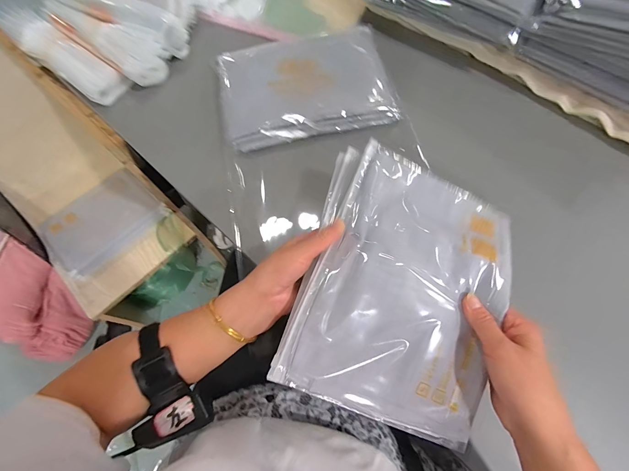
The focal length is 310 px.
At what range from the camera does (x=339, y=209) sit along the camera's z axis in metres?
0.374

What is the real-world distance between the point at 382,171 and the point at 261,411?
337 millimetres

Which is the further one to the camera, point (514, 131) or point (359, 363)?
point (514, 131)

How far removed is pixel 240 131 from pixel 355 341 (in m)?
0.382

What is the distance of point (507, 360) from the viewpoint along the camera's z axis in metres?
0.275

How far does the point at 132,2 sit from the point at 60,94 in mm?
275

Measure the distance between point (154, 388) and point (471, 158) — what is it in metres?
0.539

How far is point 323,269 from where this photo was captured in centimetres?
34.1

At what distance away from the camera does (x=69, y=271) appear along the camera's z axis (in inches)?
31.94

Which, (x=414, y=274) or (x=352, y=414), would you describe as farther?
(x=352, y=414)

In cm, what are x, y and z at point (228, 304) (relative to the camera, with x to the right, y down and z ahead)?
(-9.3, 7.5, 34.1)

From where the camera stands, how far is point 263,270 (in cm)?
34.6

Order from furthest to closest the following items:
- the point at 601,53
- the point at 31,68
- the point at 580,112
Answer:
the point at 31,68 → the point at 580,112 → the point at 601,53

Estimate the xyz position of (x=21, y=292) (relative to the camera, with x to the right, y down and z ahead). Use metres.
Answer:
(-0.917, 0.180, 0.985)

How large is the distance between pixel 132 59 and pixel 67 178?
0.511 m

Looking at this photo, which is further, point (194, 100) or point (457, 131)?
point (194, 100)

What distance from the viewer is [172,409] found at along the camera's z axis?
0.305 meters

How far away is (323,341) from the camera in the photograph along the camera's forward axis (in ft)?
1.009

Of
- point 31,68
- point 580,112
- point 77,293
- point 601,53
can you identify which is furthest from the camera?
point 77,293

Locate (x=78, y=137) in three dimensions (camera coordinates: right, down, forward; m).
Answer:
(-0.623, -0.259, 0.832)

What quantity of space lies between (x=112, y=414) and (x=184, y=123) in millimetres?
620

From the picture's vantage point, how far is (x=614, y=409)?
1.597 ft

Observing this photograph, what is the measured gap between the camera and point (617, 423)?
1.556ft
